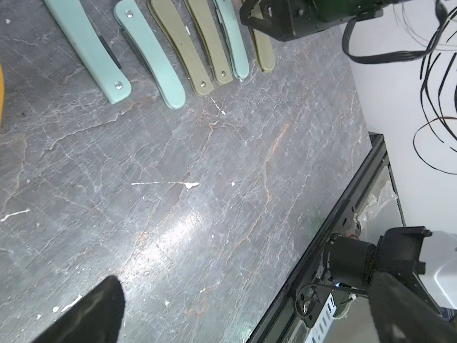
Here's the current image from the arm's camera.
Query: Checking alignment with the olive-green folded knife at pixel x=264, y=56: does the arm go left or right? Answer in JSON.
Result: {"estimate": "right"}
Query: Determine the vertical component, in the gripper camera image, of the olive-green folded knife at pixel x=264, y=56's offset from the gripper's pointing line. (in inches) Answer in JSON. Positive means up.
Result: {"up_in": 0.8}
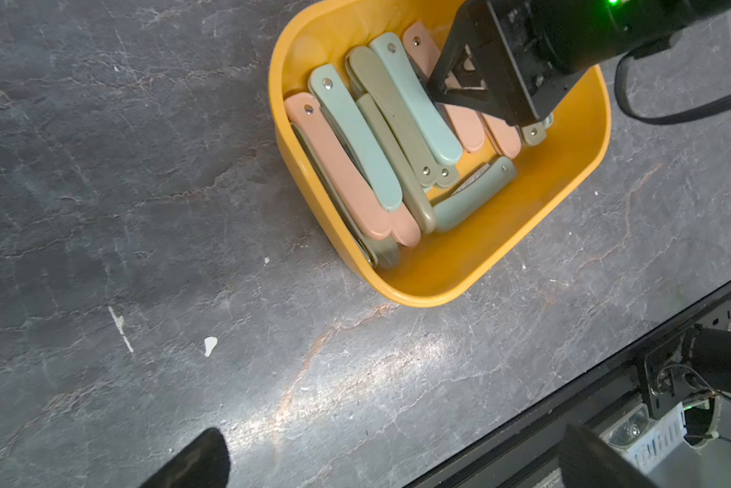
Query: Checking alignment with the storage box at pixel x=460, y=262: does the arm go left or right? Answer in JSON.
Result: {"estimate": "right"}
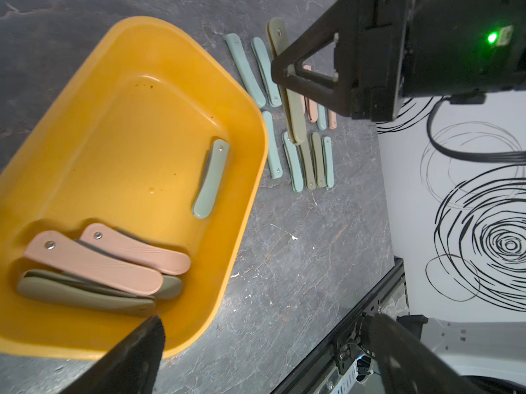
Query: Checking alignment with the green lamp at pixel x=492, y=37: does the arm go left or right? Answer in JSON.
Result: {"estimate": "right"}
